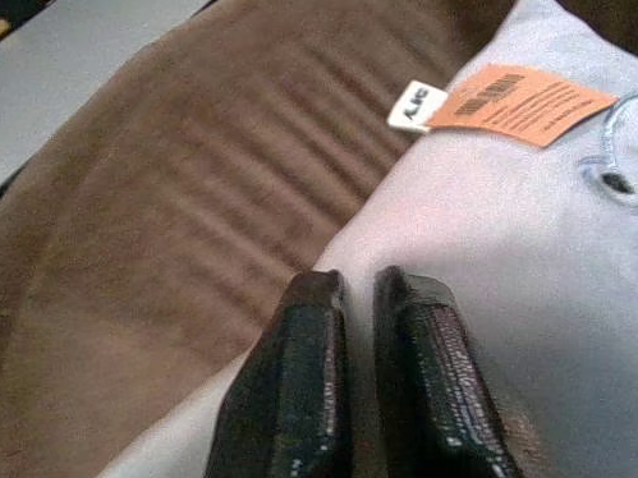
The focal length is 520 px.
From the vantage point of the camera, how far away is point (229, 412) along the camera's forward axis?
6.5cm

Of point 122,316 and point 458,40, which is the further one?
point 458,40

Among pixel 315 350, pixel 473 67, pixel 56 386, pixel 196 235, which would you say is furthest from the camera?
pixel 196 235

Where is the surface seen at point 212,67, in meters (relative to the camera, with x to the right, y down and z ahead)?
(-0.091, -0.147, 0.445)

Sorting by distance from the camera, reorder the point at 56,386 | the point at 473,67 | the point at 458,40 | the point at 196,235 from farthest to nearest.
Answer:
1. the point at 458,40
2. the point at 196,235
3. the point at 56,386
4. the point at 473,67

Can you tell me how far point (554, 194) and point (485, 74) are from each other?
0.079 m

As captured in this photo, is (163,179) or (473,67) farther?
(163,179)

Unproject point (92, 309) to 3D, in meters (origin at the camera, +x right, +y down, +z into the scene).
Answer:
(-0.146, 0.046, 0.336)

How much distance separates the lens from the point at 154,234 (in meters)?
0.373

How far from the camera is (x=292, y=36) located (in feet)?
1.537

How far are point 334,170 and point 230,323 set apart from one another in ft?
0.537

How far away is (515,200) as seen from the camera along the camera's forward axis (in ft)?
0.418

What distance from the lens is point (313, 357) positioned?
0.067m

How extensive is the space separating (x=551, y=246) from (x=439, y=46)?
0.425 metres

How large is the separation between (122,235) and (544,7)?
292 millimetres

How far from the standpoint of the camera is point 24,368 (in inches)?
12.10

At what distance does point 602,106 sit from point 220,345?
0.280 meters

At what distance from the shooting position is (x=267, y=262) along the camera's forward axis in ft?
1.326

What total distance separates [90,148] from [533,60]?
0.326m

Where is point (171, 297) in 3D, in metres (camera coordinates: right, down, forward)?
(-0.101, 0.040, 0.360)

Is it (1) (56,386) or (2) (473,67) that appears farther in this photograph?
(1) (56,386)

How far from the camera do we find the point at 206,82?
436 millimetres

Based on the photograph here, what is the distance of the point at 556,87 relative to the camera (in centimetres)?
16.5
